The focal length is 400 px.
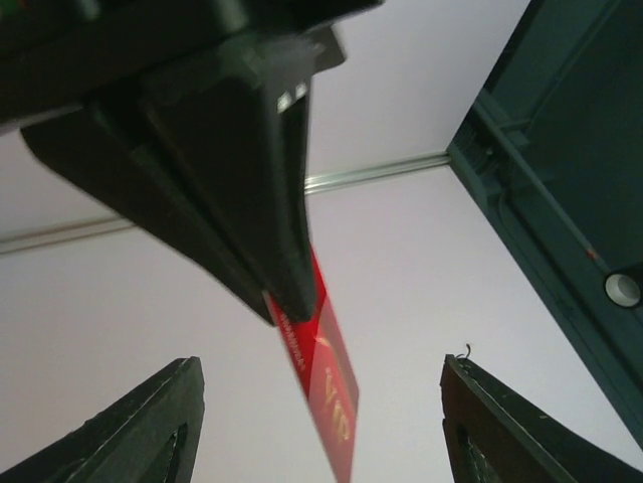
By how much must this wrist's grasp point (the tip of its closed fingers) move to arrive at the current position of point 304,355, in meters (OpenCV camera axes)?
(-0.005, -0.001, 0.017)

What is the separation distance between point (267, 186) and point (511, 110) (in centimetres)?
233.8

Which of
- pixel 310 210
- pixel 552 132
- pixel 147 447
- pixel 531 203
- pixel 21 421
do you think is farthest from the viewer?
pixel 531 203

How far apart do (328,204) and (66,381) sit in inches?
20.31

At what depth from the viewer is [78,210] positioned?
26.27 inches

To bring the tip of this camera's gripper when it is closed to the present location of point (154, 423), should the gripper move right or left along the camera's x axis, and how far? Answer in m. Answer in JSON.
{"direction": "left", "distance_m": 0.030}

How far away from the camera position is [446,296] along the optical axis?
2.235 ft

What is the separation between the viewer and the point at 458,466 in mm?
85

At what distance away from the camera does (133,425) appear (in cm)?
6.4

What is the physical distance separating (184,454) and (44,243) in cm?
75.4

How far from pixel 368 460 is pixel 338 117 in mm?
521

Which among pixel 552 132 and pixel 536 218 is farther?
pixel 536 218

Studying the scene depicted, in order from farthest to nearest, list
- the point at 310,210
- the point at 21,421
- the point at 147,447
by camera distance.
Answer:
the point at 310,210 → the point at 21,421 → the point at 147,447

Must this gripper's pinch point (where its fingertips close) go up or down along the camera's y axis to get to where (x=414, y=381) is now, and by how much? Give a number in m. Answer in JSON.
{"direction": "down", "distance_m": 0.183}

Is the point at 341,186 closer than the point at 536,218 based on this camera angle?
Yes

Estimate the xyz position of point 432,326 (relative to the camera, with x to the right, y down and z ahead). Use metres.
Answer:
(0.187, 0.144, 0.648)

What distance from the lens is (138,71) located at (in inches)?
2.45

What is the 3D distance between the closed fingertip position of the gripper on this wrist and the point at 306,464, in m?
0.548

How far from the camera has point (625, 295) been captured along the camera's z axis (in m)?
1.498

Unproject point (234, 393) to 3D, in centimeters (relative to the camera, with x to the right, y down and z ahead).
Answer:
(-12.9, 23.7, 60.2)

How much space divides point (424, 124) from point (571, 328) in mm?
1853

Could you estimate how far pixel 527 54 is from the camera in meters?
1.903

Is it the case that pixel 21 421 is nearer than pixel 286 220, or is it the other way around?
pixel 286 220

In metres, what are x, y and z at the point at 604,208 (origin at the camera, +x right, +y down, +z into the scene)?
(1.324, -0.138, 1.812)

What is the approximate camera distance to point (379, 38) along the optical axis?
0.558m

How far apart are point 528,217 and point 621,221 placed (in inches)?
17.96

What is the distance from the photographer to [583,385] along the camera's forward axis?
0.620m
